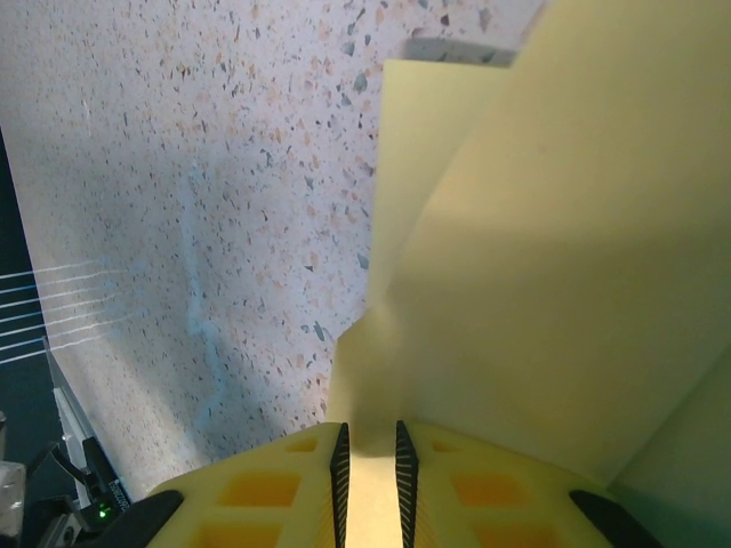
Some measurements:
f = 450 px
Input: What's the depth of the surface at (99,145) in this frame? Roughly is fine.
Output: About 22 cm from the camera.
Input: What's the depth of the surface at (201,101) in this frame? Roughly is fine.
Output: About 13 cm from the camera.
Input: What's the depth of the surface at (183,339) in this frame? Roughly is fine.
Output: About 19 cm from the camera.
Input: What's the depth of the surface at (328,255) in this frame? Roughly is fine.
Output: About 10 cm from the camera.
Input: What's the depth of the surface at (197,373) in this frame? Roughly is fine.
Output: About 18 cm from the camera.
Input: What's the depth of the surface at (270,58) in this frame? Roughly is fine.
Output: About 10 cm from the camera.
